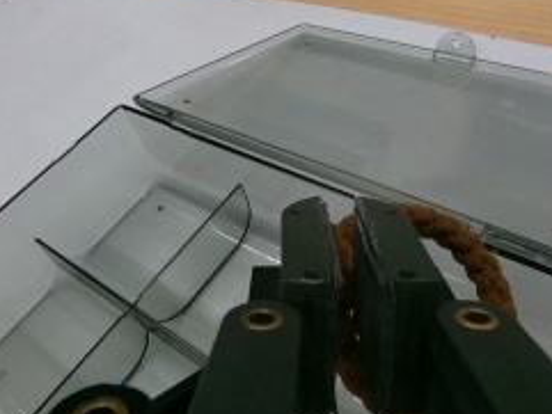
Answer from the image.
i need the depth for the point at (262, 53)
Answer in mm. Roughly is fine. 272 mm
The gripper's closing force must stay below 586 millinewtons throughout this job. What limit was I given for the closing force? The closing force must stay below 586 millinewtons.
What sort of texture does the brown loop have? It has a twisted, braided texture like rope.
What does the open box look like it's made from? Clear plastic
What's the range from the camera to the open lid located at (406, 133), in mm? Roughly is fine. 218 mm
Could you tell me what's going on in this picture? A dark gripper is holding a brown rope-like loop between its two fingers, above an open see-through box. The box has dividers inside and its lid is folded back. It rests on a pale surface, with a strip of wood-coloured surface in the top right corner.
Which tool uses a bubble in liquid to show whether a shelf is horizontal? A spirit level
